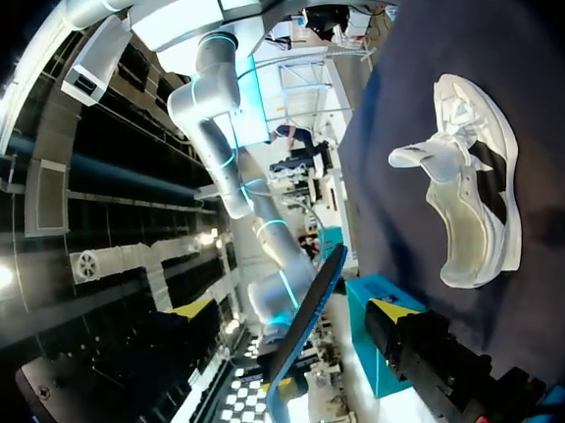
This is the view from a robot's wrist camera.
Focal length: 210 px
(1) I'm wondering how far point <117, 275> is from point <419, 259>. Use m.
Solution: Around 4.91 m, point to point.
(2) For this image, determine the depth of point <186, 149>. Use m.
Solution: I'd estimate 6.13 m.
(3) If I drew a straight line from point <163, 255> to point <454, 276>, how long would it be (m)?
Solution: Straight line: 5.81 m.
(4) Could you check which is nearer to the camera, point <163, 255> or point <419, 259>?
Solution: Point <419, 259> is the nearer one.
(5) From the viewpoint of this shot, is point <386, 82> under 0.3 m away?
Solution: no
(6) For this image, determine the depth of point <454, 276>. Use m.
Solution: Maybe 0.17 m.
(7) What depth would a depth sensor at the camera report for point <246, 135> (m)?
Solution: The camera is 1.95 m from point <246, 135>.
(8) Where along the depth axis is point <117, 275>, counting from the camera (m)?
Solution: The camera is 3.20 m from point <117, 275>.
